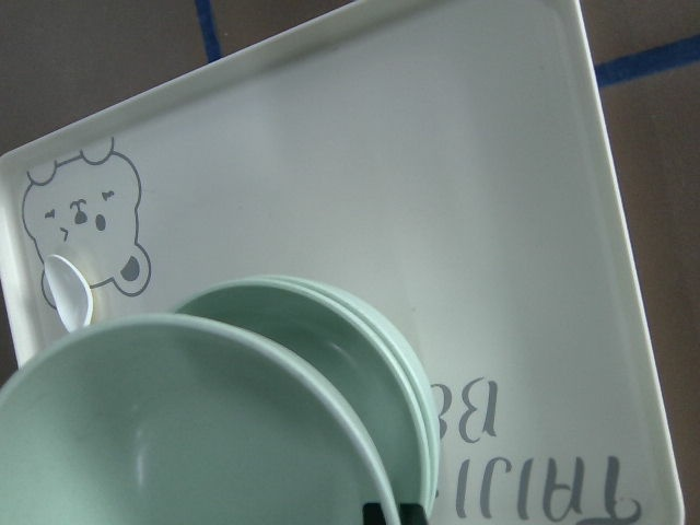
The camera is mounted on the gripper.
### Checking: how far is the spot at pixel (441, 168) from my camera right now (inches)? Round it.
9 in.

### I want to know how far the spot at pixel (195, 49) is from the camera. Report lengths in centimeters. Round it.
28 cm.

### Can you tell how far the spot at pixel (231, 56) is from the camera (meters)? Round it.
0.27 m.

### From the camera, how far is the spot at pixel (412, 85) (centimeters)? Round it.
23 cm.

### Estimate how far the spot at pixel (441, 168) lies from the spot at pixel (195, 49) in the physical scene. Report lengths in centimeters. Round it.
16 cm.

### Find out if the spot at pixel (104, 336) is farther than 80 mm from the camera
Yes.

